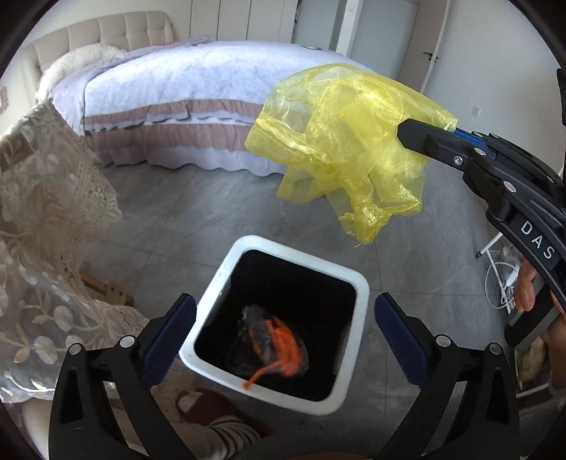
**Question:** Find the bin and give the pixel.
**Answer:** (226, 283)

**Question:** Quick one: depth of the spot at (125, 146) (centimeters)? Number only.
**Answer:** 73.5

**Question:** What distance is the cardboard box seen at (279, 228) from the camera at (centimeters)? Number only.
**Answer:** No cardboard box in view.

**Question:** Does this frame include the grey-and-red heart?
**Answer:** No.

